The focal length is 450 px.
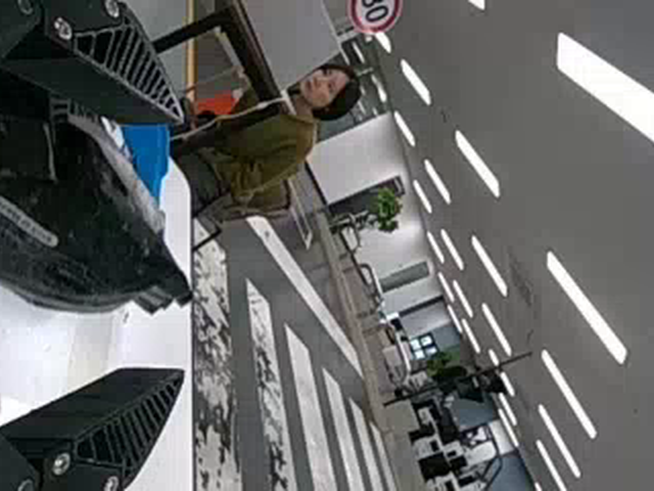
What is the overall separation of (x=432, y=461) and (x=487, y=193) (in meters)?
4.822

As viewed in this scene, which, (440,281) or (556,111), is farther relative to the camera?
(440,281)

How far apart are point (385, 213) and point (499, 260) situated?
7.033 ft

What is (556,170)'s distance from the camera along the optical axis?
386.6 cm

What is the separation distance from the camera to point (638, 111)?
2492mm

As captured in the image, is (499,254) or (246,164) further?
(499,254)

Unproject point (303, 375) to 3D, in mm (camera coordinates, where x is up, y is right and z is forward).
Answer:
(-1158, -207, 3974)

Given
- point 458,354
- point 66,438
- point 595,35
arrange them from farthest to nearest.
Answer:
point 458,354
point 595,35
point 66,438

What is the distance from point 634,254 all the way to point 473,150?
2.995 m

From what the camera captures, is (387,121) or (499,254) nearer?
(499,254)

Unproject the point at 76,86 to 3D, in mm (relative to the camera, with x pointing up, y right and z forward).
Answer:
(59, -93, 167)

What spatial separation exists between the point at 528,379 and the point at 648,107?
5795 millimetres

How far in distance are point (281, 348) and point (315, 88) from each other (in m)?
2.373

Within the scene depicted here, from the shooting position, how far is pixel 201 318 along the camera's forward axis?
2.546 metres

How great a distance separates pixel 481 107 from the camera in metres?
5.067

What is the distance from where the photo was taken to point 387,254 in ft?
27.934

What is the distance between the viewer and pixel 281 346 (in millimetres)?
3651

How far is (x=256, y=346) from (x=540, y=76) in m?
3.095

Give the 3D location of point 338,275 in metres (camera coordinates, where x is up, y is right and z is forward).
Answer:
(-0.512, 0.200, 7.696)

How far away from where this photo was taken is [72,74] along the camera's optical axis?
0.158 metres

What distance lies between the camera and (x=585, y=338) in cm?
471.9

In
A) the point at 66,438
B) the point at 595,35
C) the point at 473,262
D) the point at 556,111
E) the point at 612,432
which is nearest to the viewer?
the point at 66,438

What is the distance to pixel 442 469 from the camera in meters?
7.719
